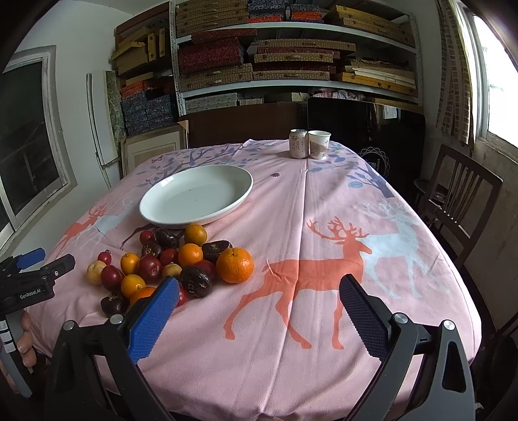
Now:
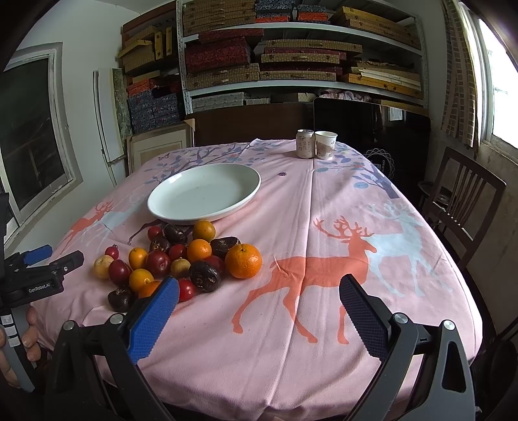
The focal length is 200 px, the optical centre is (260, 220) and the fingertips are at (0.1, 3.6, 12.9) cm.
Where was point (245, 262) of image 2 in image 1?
[236, 267]
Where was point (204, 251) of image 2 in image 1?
[195, 256]
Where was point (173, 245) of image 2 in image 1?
[165, 250]
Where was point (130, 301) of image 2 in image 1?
[123, 307]
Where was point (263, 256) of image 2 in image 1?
[255, 259]
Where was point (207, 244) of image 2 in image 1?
[198, 249]
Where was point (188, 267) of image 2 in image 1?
[179, 272]
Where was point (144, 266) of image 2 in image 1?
[136, 271]
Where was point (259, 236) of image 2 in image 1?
[252, 238]
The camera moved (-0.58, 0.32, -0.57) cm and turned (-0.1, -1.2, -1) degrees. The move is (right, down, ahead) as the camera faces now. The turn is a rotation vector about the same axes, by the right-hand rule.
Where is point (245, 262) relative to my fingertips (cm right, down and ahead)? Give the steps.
Same point in image 1: (236, 267)
Lens distortion: small
Corrected for the turn = (236, 267) rotated by (0.1, 1.2, 1) degrees = (239, 266)
Shift in x = 239 - 245 = -6 px, too small to triangulate
Depth by eye ≈ 23.9 cm
Right of the camera = (x - centre x) · depth / focal length = (245 - 260) · 23.9 / 200 = -1.8 cm
Down from the camera = (y - centre y) · depth / focal length = (262 - 220) · 23.9 / 200 = 5.0 cm
Offset = (right, down, depth) - fingertips = (-1.8, 5.0, 23.9) - (0.1, 3.6, 12.9) = (-1.9, 1.4, 11.0) cm
If I closed now, would that point be between the fingertips? no
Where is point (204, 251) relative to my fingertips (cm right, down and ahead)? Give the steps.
Same point in image 1: (195, 256)
Lens distortion: small
Corrected for the turn = (195, 256) rotated by (0.1, 1.2, 1) degrees = (199, 254)
Shift in x = 199 - 204 = -5 px, too small to triangulate
Depth by eye ≈ 26.9 cm
Right of the camera ≈ -7.9 cm
Down from the camera ≈ 4.3 cm
Offset = (right, down, depth) - fingertips = (-7.9, 4.3, 26.9) - (0.1, 3.6, 12.9) = (-8.0, 0.7, 14.0) cm
If I closed now, would that point be between the fingertips? no
